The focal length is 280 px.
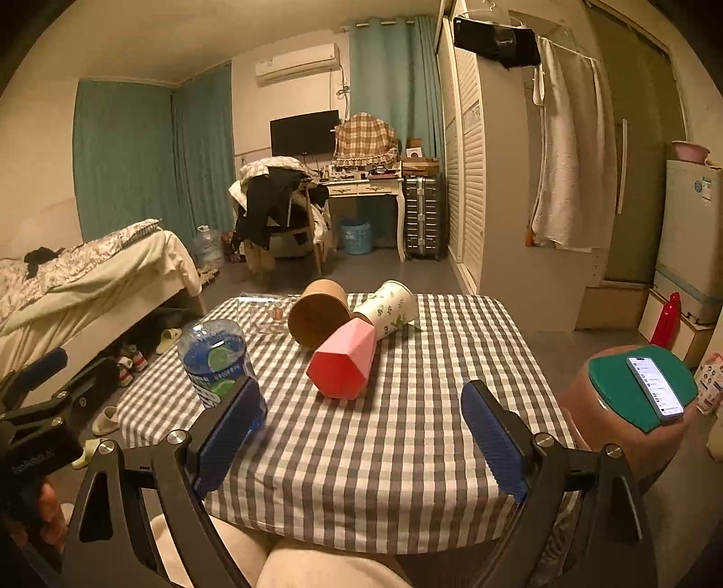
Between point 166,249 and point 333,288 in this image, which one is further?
point 166,249

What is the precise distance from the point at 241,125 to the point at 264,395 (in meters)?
3.258

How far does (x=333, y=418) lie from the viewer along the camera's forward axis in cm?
27.3

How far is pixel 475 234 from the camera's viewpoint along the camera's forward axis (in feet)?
4.906

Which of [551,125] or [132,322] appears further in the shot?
[132,322]

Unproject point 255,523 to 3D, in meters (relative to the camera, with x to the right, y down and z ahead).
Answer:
(-0.100, 0.206, 0.187)

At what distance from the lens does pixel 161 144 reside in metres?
2.378

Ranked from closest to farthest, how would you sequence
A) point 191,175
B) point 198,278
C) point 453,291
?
point 198,278 < point 453,291 < point 191,175

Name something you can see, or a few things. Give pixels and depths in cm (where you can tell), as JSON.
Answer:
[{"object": "brown paper cup", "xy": [319, 319], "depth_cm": 40.9}, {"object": "phone", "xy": [651, 389]}, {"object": "blue plastic bottle stump", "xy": [217, 362], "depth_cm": 22.4}, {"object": "pink faceted cup", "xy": [344, 364], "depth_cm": 27.7}, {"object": "checked table", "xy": [407, 434], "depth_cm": 24.6}, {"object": "white leaf-patterned cup", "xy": [391, 308], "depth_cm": 38.3}]

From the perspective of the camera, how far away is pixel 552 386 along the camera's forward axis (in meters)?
0.902

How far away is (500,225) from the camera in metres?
1.048

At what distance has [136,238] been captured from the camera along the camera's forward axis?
3.430 ft

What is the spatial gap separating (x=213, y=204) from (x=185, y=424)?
3438 millimetres

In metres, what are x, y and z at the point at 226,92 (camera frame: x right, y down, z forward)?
(-1.602, -2.498, 2.295)

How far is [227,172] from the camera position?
275.8cm

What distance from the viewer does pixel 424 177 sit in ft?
6.756

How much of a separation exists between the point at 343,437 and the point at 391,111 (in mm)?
2735

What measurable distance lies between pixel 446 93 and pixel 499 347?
2.349 m
